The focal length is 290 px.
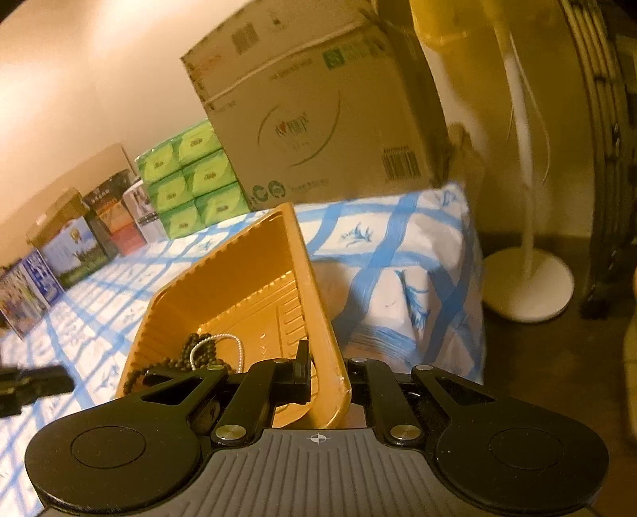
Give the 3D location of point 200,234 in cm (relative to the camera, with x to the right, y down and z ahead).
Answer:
(-27.4, -9.5, 65.7)

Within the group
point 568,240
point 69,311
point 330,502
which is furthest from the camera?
point 568,240

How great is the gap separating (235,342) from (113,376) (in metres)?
0.224

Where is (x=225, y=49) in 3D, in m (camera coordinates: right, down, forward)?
(-0.164, -0.398, 0.395)

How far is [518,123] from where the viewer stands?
1.689 ft

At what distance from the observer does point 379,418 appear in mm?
62

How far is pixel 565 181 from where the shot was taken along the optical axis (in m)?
0.650

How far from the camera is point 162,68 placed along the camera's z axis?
1.066m

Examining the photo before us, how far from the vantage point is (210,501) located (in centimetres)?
3.6

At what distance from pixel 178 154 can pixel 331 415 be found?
69.4cm

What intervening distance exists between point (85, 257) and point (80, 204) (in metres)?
0.761

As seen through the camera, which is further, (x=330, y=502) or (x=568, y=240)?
(x=568, y=240)

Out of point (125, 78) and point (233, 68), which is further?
point (125, 78)

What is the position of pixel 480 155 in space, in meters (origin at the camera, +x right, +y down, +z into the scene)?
(0.497, -0.364, 0.759)

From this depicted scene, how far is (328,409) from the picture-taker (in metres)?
0.089

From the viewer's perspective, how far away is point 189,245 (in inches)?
24.69

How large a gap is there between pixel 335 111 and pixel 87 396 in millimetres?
556

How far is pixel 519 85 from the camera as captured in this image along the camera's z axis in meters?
0.448

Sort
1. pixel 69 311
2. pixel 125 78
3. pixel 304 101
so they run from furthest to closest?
pixel 125 78 → pixel 69 311 → pixel 304 101

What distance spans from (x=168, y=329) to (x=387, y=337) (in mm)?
237

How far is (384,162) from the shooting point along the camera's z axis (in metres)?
0.426

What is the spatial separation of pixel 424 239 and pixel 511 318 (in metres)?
0.572

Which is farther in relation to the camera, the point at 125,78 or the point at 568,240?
the point at 125,78
